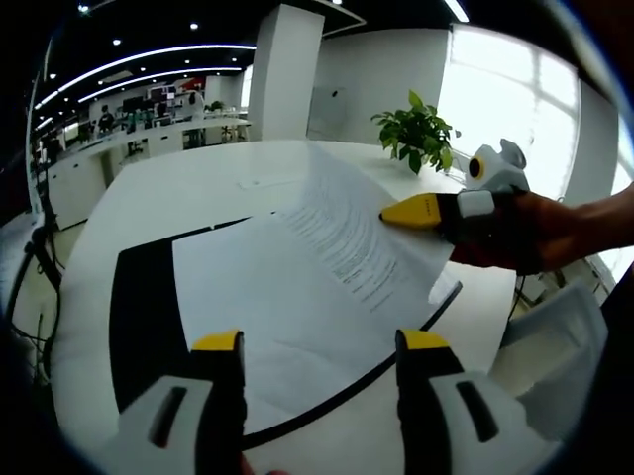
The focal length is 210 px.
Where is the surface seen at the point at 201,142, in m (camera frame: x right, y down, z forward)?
(-2.589, -2.093, 3.719)

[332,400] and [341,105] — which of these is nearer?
[332,400]

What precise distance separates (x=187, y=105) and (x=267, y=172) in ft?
13.975

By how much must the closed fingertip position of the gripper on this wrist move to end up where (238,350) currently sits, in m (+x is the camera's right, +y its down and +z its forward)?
(-0.041, -0.007, -0.035)

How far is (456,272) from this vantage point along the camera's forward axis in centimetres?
31.9

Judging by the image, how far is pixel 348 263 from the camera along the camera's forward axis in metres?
0.288

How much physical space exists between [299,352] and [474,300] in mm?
288

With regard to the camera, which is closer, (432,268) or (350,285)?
(432,268)

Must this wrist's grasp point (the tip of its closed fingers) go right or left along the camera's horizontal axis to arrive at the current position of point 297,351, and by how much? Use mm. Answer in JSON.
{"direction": "left", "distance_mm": 24}

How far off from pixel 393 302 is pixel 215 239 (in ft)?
0.890

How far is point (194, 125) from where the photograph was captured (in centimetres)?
187.1

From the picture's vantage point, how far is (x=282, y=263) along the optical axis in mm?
274

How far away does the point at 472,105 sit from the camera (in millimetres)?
1513

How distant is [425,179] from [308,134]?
3.230 m

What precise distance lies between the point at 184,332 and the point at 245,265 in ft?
0.397

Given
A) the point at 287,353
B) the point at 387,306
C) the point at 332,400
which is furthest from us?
the point at 387,306

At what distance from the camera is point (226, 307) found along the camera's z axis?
0.207 m

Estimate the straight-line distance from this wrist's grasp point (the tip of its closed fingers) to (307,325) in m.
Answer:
0.095

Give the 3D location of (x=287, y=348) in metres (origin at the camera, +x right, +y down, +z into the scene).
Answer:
(-0.030, 0.106, 0.179)

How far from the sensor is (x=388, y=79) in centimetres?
210.4

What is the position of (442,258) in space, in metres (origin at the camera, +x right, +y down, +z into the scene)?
(0.103, 0.017, 0.153)

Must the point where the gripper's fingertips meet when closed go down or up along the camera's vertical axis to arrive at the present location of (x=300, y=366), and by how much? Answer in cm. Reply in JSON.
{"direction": "down", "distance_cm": 6.0}

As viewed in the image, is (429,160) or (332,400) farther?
(429,160)

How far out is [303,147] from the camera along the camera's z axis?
94.2cm

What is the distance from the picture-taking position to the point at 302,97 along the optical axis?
8.162ft

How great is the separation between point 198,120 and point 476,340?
3.369 m

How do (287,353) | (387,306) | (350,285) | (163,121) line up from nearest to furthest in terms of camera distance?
(287,353) → (387,306) → (350,285) → (163,121)
